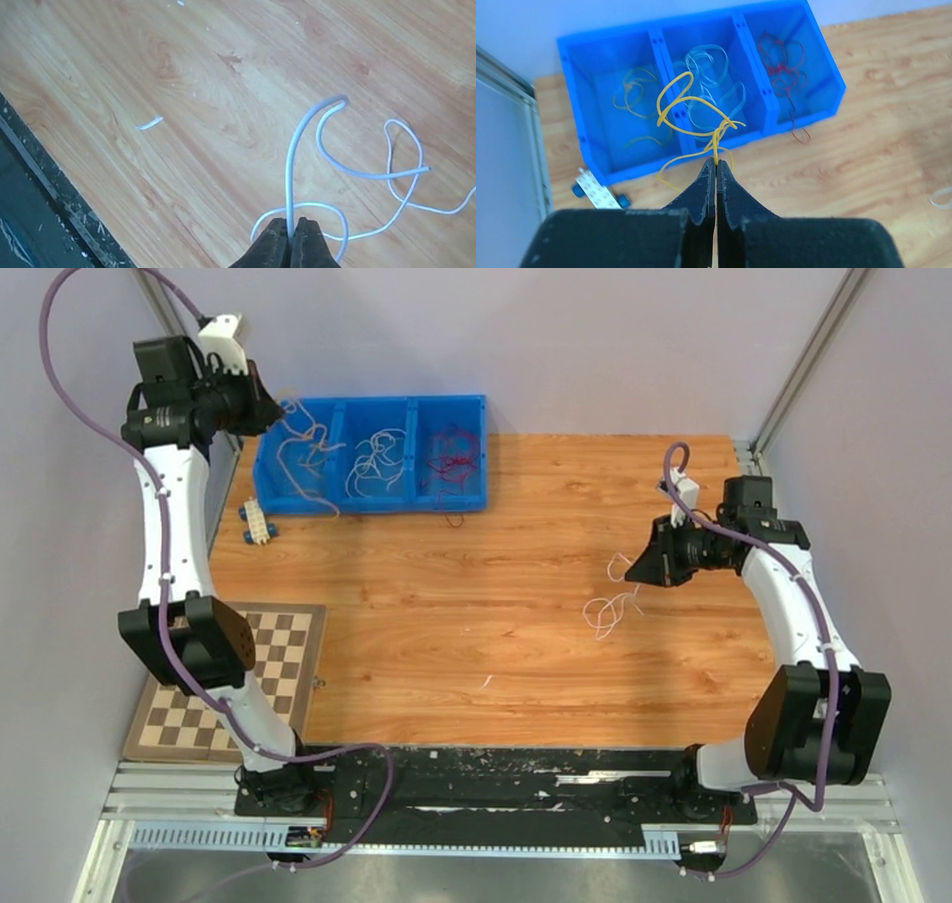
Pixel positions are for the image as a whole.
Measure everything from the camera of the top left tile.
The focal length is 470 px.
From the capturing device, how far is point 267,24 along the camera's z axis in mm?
359

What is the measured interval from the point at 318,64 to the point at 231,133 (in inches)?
3.52

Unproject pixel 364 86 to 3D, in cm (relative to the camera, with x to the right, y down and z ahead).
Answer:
(8.6, -3.2, 31.0)

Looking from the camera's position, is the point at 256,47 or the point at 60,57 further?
the point at 60,57

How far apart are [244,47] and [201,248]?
0.167m

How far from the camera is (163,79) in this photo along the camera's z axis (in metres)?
0.420

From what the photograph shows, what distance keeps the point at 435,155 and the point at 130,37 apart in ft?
0.950

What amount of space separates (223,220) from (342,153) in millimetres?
116

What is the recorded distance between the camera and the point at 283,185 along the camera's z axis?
34.4cm

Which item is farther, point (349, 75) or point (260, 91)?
point (260, 91)

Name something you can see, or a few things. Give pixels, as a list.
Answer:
- curly white cable (362, 178)

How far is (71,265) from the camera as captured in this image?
48.0cm

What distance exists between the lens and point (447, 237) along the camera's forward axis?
27.2cm

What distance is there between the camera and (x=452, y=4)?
279 mm

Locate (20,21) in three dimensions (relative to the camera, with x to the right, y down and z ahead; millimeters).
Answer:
(-228, -119, 547)

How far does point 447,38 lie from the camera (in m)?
0.280

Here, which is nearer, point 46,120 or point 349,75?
point 349,75

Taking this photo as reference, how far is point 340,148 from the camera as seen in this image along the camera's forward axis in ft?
1.046
